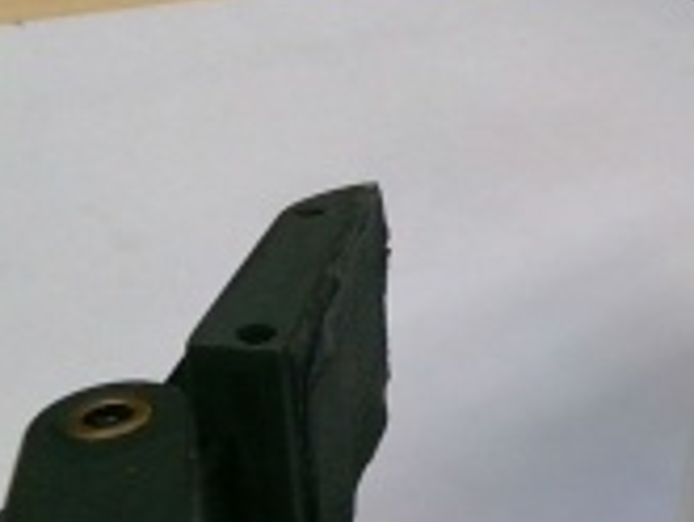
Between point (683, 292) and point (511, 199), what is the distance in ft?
0.26

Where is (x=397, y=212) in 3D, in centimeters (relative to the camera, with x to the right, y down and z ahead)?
(2.0, -1.8, 34.5)

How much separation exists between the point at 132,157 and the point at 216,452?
284 millimetres

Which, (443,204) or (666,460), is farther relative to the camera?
(443,204)

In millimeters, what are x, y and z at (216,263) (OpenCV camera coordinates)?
(-40, 1, 312)

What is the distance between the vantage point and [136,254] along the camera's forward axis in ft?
1.02

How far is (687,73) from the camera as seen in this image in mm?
479

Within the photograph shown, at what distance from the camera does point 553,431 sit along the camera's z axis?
27.2 centimetres

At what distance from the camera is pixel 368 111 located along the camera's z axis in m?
0.40

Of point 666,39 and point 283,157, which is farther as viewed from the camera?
point 666,39

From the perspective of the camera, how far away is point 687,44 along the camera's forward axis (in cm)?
50.9

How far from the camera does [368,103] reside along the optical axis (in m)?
0.40

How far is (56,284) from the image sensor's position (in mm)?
296

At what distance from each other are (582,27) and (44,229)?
1.037ft

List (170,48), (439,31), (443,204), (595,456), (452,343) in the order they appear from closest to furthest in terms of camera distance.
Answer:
(595,456)
(452,343)
(443,204)
(170,48)
(439,31)

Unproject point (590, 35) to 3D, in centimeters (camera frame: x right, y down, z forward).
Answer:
(13.7, -12.6, 49.5)

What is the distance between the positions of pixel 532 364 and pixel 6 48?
24.4 cm

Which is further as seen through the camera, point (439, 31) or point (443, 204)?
point (439, 31)

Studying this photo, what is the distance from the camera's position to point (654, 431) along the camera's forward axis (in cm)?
27.6

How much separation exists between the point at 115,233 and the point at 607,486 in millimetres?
176

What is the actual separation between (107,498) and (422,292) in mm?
250

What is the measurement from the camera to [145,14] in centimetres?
43.0

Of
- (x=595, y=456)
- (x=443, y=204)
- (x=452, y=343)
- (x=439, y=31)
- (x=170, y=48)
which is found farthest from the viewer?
(x=439, y=31)
